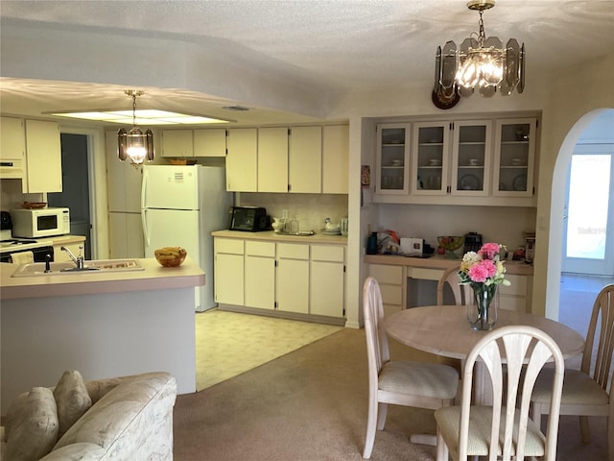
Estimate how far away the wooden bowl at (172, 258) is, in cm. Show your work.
Edges: (154, 254), (187, 254)
True size: about 23.9 cm
Apparent size = 187 - 154 = 33 px
Focal length: about 550 px
Distance = focal length * true size / apparent size = 550 * 23.9 / 33 = 398.3 cm
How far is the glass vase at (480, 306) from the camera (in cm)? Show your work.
Edges: (484, 284), (480, 330)
True size: about 25.2 cm
Apparent size = sqrt((484 - 480)^2 + (330 - 284)^2) = 46 px
Distance = focal length * true size / apparent size = 550 * 25.2 / 46 = 301.3 cm
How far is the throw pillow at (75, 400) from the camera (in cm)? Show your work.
Edges: (78, 371), (59, 438)
True size: about 27.9 cm
Apparent size = sqrt((78 - 59)^2 + (438 - 371)^2) = 70 px
Distance = focal length * true size / apparent size = 550 * 27.9 / 70 = 219.2 cm
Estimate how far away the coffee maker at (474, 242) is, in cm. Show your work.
Edges: (472, 231), (472, 251)
True size: about 19.7 cm
Apparent size = 251 - 231 = 20 px
Distance = focal length * true size / apparent size = 550 * 19.7 / 20 = 541.8 cm
